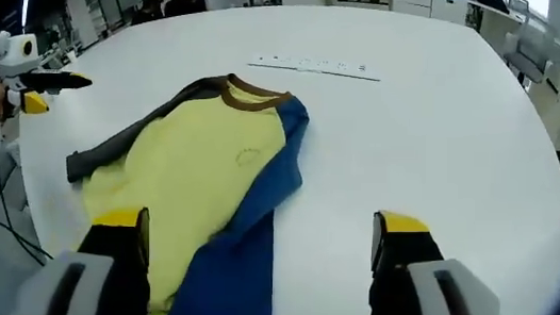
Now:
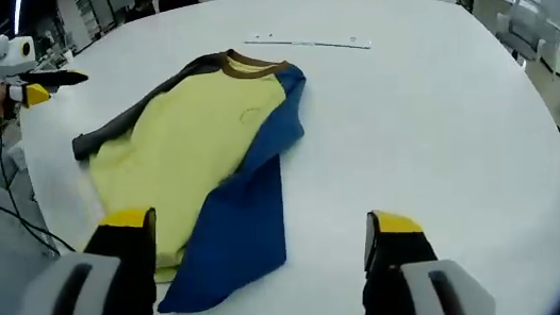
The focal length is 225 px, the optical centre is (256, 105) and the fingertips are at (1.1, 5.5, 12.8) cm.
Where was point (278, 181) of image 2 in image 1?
[270, 237]
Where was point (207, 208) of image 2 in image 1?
[196, 263]
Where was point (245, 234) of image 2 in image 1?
[234, 291]
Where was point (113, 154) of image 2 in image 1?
[106, 183]
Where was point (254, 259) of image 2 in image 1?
[241, 313]
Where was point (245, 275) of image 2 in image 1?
out of view
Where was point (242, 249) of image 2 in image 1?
[230, 305]
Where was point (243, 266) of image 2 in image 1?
out of view
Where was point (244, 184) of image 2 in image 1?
[233, 245]
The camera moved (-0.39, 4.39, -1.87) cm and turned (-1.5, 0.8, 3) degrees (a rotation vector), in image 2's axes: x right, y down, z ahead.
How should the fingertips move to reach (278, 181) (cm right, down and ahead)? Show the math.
Same point in image 1: (270, 237)
Lens distortion: too large to triangulate
Depth ≈ 21.1 cm
Right of the camera ≈ 2.2 cm
Down from the camera ≈ 7.4 cm
Offset = (right, down, depth) - fingertips = (2.2, 7.4, 21.1) - (1.1, 5.5, 12.8) = (1.1, 1.9, 8.3) cm
Between the fingers? no
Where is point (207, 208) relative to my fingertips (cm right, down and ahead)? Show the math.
Same point in image 1: (196, 263)
Lens distortion: too large to triangulate
Depth ≈ 17.2 cm
Right of the camera ≈ -4.1 cm
Down from the camera ≈ 8.6 cm
Offset = (right, down, depth) - fingertips = (-4.1, 8.6, 17.2) - (1.1, 5.5, 12.8) = (-5.2, 3.1, 4.4) cm
Between the fingers? no
